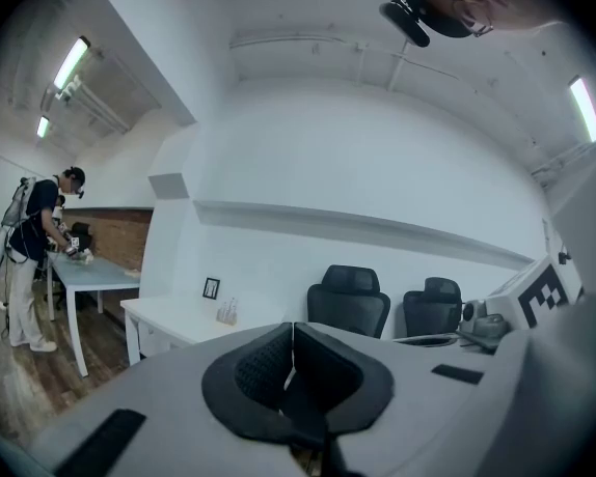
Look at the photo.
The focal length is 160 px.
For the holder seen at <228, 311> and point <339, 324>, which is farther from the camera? point <339, 324>
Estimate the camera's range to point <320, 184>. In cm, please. 102.7
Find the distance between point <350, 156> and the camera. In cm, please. 106.7
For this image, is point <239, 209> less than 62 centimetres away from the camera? nope
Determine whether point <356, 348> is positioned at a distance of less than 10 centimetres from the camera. yep
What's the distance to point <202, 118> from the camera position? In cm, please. 102.1
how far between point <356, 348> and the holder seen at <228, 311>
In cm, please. 81.4
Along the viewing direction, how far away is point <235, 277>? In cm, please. 108.7
